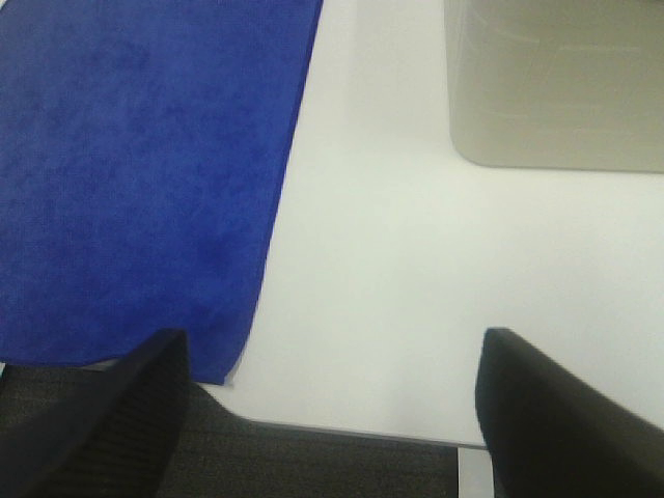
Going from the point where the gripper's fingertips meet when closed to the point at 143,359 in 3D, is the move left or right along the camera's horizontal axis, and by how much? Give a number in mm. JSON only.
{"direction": "left", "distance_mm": 36}

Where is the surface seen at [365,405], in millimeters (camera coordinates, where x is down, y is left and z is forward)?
(107, -21, 321)

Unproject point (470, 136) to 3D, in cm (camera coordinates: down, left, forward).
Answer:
(-7.1, -10.4, 39.1)

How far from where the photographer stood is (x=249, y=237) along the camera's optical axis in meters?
0.38

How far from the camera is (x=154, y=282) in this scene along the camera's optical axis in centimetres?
36.6

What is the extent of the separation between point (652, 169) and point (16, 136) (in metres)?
0.51

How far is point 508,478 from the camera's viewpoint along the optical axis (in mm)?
104

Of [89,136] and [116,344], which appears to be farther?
[89,136]

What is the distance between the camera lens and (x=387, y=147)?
0.42 meters

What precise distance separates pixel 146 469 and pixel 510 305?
0.30m

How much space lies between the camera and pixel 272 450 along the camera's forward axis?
1.11 metres

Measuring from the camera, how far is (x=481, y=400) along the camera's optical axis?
0.12 m

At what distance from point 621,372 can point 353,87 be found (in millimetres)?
298

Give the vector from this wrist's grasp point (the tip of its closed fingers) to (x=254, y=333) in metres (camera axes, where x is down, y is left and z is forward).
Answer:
(0.037, 0.052, 0.225)

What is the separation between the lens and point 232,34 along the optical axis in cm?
49.4

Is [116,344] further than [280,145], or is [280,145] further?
[280,145]

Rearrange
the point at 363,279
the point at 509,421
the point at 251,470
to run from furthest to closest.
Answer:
1. the point at 251,470
2. the point at 363,279
3. the point at 509,421

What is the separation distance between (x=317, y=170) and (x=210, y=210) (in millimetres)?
89

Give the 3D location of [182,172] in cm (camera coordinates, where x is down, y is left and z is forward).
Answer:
(-4.7, 12.0, 41.4)

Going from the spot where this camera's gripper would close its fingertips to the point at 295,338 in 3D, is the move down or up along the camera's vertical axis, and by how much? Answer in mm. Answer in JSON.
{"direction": "down", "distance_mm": 40}

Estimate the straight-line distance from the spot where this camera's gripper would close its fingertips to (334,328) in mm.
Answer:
228

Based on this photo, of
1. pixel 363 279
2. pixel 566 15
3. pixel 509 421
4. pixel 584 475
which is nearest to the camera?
pixel 584 475

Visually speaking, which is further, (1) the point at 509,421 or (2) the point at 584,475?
(1) the point at 509,421

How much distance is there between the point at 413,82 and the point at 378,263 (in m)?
0.18

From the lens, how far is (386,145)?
0.42 meters

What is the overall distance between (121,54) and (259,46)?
127mm

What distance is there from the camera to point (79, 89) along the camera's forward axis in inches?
18.22
